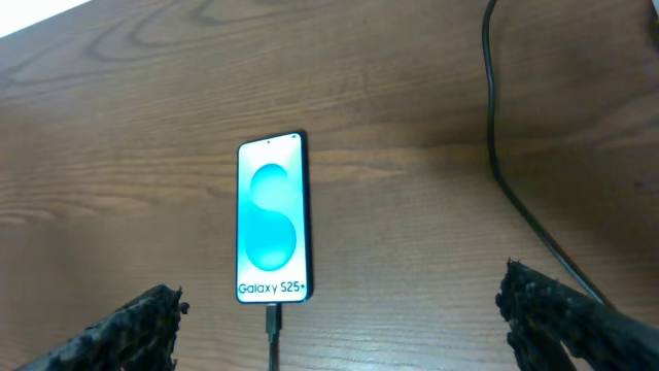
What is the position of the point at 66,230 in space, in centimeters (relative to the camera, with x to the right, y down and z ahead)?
(-33.4, 6.0, 42.5)

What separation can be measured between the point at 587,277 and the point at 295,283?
21.8 centimetres

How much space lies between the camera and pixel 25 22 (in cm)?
57.3

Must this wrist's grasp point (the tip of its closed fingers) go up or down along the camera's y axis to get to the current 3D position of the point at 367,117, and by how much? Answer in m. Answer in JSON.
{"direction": "up", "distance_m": 0.097}

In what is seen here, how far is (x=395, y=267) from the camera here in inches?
10.80

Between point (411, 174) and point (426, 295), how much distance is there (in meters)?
0.099

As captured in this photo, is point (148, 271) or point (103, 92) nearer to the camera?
point (148, 271)

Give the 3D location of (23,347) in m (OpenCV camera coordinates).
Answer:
(-0.367, 0.199, 0.403)

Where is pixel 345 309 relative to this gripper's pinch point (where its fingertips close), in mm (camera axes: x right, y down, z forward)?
(16, 71, 185)

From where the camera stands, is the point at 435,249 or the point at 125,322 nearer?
the point at 125,322

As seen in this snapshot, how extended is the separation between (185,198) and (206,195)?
0.028 metres

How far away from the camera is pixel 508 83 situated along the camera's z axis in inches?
10.90

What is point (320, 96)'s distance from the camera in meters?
0.338

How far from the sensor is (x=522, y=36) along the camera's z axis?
0.925ft

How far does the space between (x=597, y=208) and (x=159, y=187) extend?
0.416m

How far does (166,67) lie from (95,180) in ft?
0.566

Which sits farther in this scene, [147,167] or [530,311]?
[147,167]

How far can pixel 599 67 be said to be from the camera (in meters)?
0.256

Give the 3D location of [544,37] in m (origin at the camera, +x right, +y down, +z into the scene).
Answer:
(0.181, -0.122, 0.275)

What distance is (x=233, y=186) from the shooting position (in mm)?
349

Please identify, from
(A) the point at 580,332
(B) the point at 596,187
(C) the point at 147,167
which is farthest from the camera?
(C) the point at 147,167

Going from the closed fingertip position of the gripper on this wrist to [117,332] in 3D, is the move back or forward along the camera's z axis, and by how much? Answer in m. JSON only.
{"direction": "back", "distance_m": 0.024}

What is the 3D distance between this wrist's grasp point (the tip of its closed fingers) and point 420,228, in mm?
196

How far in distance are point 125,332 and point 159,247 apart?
1.067ft

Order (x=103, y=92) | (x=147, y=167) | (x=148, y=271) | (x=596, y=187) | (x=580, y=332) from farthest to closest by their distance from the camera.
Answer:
(x=103, y=92)
(x=147, y=167)
(x=148, y=271)
(x=596, y=187)
(x=580, y=332)

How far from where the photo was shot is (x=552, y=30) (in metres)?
0.274

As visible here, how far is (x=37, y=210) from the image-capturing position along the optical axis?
0.455 metres
